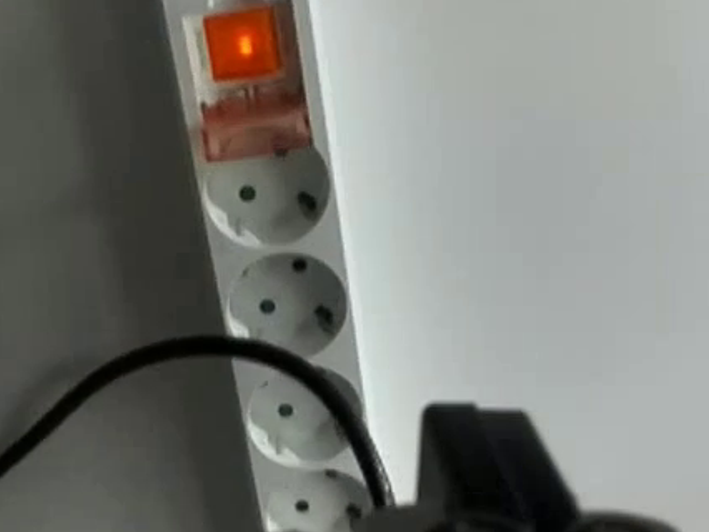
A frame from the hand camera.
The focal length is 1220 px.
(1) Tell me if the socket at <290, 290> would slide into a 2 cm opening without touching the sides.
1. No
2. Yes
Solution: 1
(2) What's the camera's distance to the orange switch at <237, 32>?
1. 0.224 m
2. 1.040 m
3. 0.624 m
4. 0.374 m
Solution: 4
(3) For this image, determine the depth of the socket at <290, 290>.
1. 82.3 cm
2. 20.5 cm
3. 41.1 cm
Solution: 3
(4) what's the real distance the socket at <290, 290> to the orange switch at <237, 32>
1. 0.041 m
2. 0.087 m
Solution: 2
